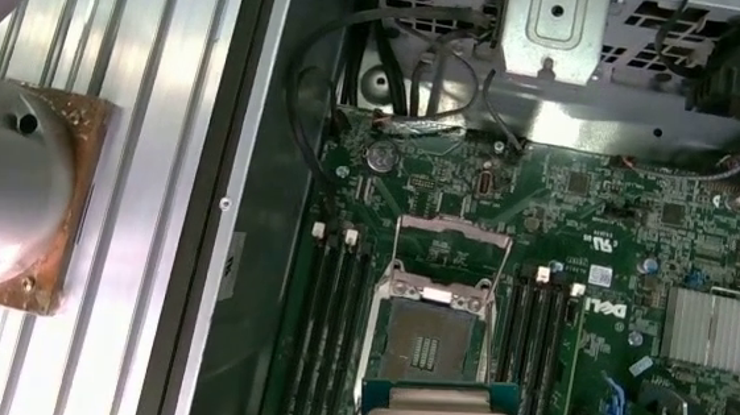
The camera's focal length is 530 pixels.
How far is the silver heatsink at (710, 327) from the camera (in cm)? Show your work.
Actual span ≈ 4.0 cm
Endpoints: (702, 365), (717, 296)
Apparent span = √((717 - 702)² + (365 - 296)²) = 71 px
Distance = focal length · actual span / apparent span = 530 · 4.0 / 71 = 29.9 cm
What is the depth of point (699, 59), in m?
0.311
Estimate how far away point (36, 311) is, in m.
0.359
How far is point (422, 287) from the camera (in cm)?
31.9
